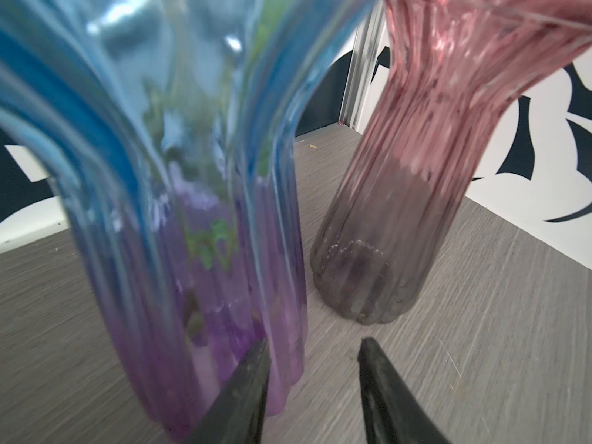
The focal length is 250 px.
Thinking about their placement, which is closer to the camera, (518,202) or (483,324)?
(483,324)

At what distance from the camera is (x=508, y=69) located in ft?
0.30

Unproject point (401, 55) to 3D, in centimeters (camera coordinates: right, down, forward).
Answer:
(5.0, -7.5, 11.3)

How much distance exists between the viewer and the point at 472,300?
0.802ft

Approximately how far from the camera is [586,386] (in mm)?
199

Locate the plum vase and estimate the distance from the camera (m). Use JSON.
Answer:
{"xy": [390, 215], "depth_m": 0.158}

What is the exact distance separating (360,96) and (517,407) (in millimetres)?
479

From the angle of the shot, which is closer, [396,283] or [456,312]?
[396,283]

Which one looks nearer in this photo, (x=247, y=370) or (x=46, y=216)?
(x=247, y=370)

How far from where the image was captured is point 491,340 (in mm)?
219

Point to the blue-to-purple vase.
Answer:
[178,238]

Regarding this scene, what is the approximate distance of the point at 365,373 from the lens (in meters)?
0.08

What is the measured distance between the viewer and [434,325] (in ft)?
0.73

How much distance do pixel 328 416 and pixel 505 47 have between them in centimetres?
21.2

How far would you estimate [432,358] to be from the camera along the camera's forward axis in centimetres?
20.4

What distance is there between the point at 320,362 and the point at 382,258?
0.301 ft

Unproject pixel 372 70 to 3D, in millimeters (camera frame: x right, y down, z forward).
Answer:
(147, -272, 458)

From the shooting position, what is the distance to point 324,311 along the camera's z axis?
224mm

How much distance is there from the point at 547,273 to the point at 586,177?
14.3cm
